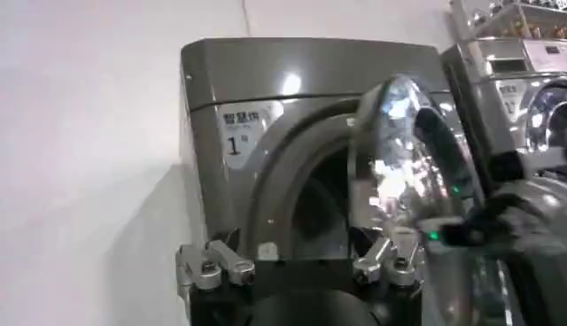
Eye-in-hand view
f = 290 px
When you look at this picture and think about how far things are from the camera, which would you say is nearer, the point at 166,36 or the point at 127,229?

The point at 127,229 is closest.

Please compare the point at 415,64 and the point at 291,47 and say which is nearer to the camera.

I'd say the point at 291,47.

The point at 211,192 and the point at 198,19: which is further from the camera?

That would be the point at 198,19.

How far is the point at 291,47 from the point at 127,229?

0.933 m or so.

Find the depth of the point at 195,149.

Roughly 0.523 m.

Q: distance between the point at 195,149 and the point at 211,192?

I'd say 0.085 m.

